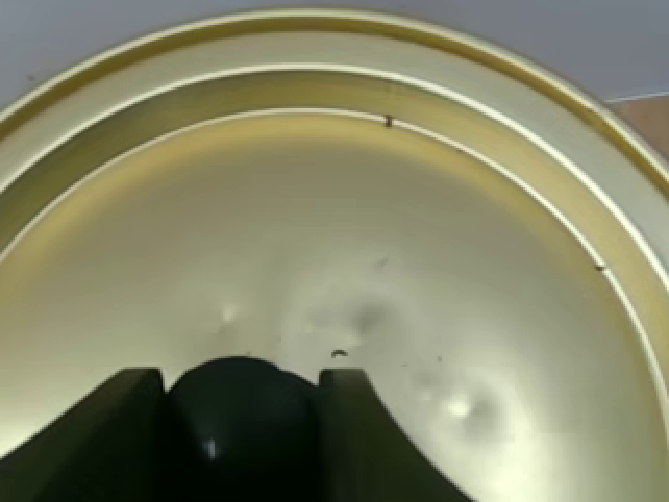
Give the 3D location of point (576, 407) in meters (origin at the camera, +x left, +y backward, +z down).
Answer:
(-0.044, -0.150, 0.028)

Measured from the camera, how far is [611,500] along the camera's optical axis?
14.5cm

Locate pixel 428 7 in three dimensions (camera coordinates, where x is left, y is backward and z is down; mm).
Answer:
(-24, -204, -63)

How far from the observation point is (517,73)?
162mm

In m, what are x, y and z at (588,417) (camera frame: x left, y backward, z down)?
(-0.046, -0.149, 0.030)

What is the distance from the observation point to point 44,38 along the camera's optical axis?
201 millimetres

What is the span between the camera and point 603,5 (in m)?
0.211

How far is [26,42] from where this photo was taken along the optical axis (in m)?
0.203

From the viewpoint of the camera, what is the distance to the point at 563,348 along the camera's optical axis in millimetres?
153

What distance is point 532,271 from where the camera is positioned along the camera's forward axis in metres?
0.158

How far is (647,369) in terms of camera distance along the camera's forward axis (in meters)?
0.150

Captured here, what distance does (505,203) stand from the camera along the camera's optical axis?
16.2cm
